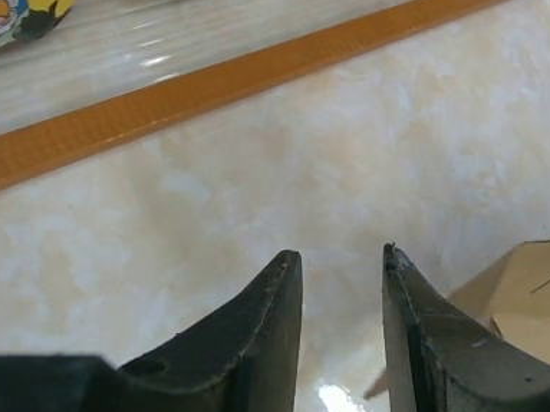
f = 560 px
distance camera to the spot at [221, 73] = 28.4cm
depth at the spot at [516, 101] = 38.8cm
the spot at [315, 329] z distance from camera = 28.8cm
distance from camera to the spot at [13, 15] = 23.0cm
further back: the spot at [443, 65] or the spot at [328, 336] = the spot at [443, 65]
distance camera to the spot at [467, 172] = 35.2cm
